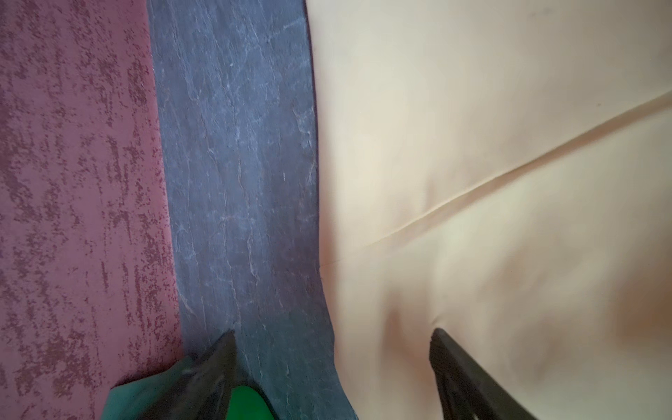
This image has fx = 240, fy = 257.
For this photo, is the point at (61, 145) or the point at (511, 293) closer to the camera?
Answer: The point at (511, 293).
How much distance separates the camera from the point at (296, 145)?
Answer: About 189 mm.
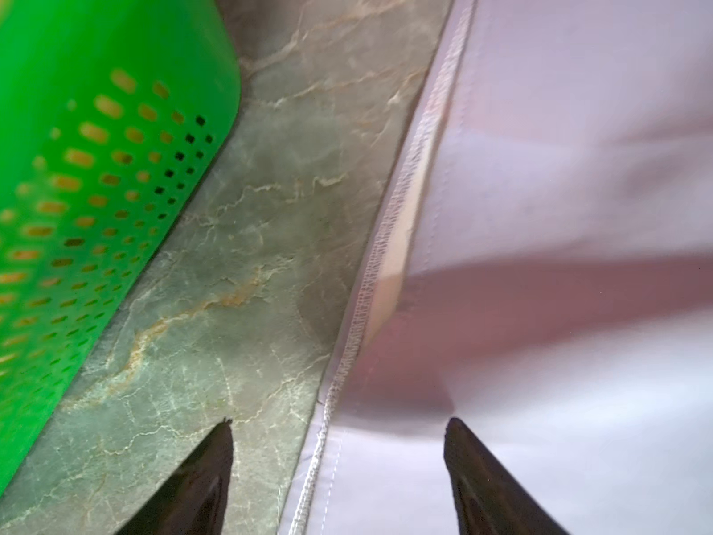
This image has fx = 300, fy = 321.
How much distance separates the camera from the point at (630, 37)?
Answer: About 118 mm.
